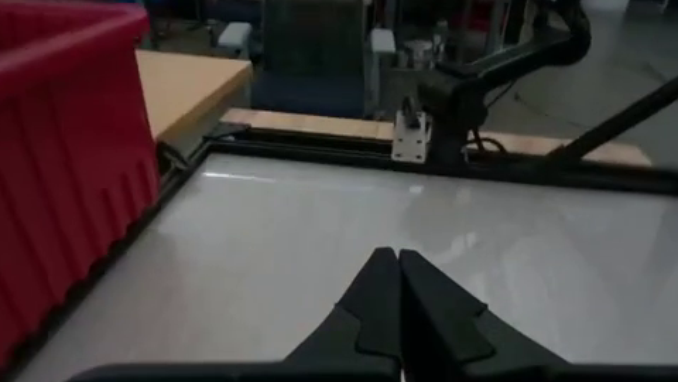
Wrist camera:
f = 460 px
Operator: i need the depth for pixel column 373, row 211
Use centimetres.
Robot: 62.4 cm
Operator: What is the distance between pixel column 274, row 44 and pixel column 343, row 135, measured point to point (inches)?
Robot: 70.3 in
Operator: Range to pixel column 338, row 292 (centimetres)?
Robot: 48.9 cm
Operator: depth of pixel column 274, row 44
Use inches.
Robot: 96.6 in
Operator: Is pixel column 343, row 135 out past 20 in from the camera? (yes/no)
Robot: Yes
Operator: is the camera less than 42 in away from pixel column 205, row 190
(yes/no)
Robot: Yes
